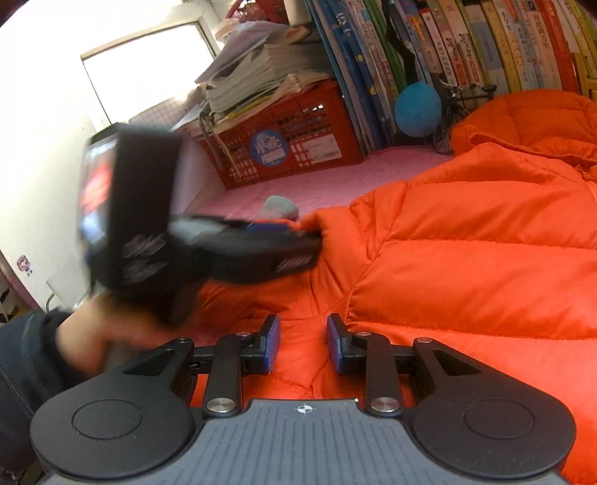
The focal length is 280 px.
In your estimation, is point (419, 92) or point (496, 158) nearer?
point (496, 158)

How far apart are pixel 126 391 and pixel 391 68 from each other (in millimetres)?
432

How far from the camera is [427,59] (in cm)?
28.5

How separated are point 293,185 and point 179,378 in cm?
41.4

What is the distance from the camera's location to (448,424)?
46 millimetres

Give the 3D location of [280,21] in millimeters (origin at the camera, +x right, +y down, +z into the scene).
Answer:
(-39, -379, 324)

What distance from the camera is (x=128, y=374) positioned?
61 millimetres

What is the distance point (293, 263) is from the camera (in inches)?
6.09

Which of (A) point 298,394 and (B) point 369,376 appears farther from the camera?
(A) point 298,394

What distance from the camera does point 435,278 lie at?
0.428ft

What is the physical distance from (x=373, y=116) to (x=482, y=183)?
276mm

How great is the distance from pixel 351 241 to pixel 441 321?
3.57 inches

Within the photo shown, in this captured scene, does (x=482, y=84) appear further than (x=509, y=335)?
Yes

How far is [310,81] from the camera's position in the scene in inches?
12.76

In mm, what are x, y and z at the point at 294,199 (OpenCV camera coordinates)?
(-16, -85, 394)

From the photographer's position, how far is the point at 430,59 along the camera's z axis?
28.4cm

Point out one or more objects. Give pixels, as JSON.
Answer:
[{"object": "bright window", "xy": [149, 71]}]

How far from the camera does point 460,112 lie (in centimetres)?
29.5
